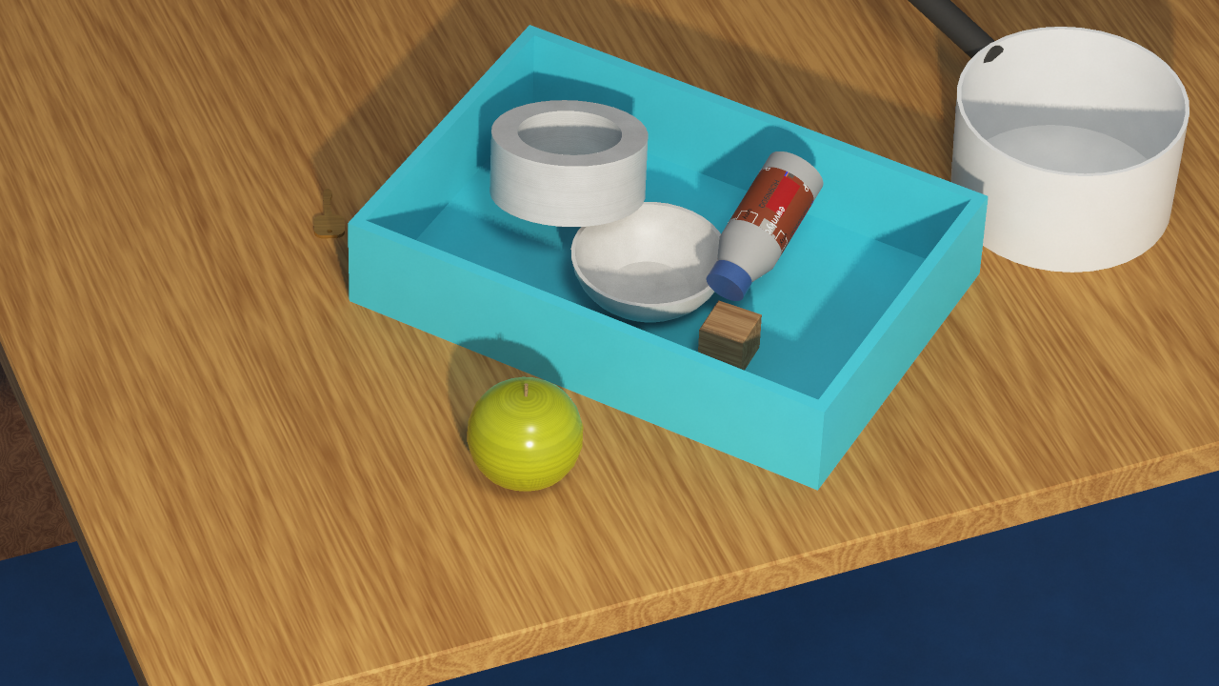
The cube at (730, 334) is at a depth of 3.15 meters.
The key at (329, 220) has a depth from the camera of 3.28 meters.
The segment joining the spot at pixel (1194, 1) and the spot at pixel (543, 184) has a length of 0.61 meters.
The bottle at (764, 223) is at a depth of 3.16 meters.
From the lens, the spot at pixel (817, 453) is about 3.07 meters away.
